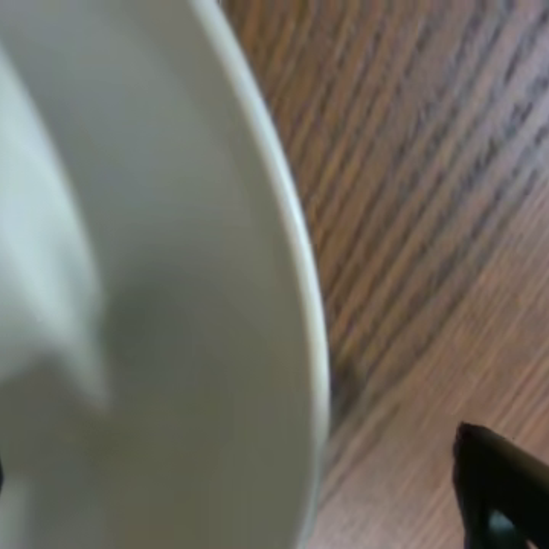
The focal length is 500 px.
**What move in the gripper's own frame would carry the fingertips to the white bowl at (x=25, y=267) (cm)? A rough figure will do. Count right and up and forward as positive.**
(-4, 3, 2)

